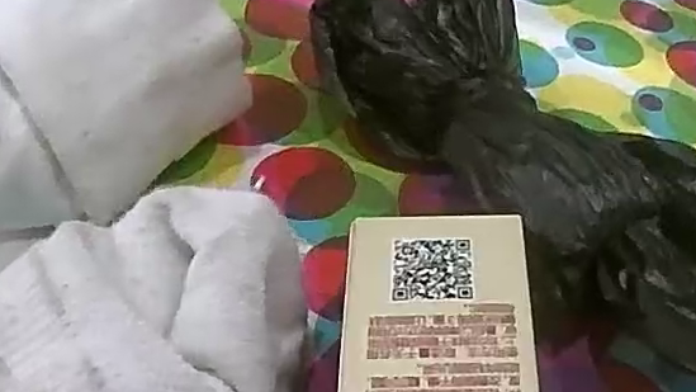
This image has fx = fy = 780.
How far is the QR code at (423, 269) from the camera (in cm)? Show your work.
Actual size ≈ 1.3 cm
Opposite edges: (392, 271), (473, 268)
Apparent size = √((473 − 392)² + (271 − 268)²) = 81 px
Depth = focal length × actual size ÷ apparent size = 780 × 1.3 ÷ 81 = 12.5 cm
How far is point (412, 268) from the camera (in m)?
0.123
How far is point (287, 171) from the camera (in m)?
0.176
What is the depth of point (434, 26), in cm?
17.3
